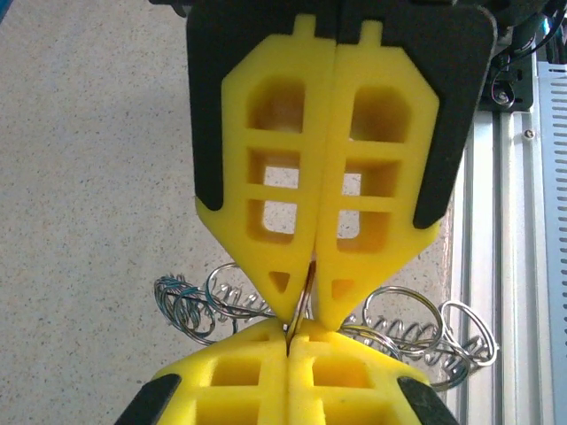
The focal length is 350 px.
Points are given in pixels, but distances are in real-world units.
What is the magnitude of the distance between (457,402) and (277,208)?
0.838 feet

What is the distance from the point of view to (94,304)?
385mm

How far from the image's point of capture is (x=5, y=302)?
0.400m

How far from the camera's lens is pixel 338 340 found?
7.7 cm

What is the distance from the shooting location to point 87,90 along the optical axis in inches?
19.18

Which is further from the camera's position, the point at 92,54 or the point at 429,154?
the point at 92,54

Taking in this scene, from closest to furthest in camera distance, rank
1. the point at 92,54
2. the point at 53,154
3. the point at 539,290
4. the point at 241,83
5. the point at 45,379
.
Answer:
the point at 241,83
the point at 539,290
the point at 45,379
the point at 53,154
the point at 92,54

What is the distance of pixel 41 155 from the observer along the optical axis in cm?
46.2

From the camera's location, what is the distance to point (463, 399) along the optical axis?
1.017 ft

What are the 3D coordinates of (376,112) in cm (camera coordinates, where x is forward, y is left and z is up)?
(7.0, -1.9, 2.0)

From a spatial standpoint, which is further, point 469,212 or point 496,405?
point 469,212

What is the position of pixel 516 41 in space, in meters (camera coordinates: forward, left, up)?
(0.379, -0.260, 0.190)

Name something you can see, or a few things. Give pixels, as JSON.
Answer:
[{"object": "keyring", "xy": [306, 285]}]

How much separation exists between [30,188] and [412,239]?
1.710 feet

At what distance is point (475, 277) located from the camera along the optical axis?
342 millimetres

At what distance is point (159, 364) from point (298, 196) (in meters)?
0.355

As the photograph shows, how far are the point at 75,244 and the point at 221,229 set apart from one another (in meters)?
0.416

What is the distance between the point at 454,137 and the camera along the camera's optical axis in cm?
6.2
